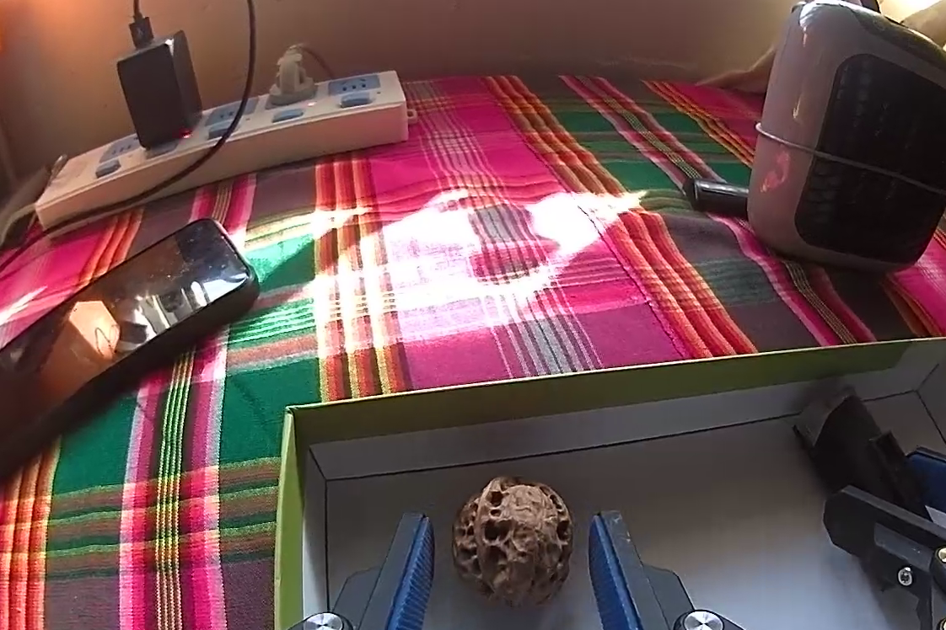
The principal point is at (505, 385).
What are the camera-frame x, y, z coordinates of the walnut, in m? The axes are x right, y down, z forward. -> (0.000, 0.030, 0.109)
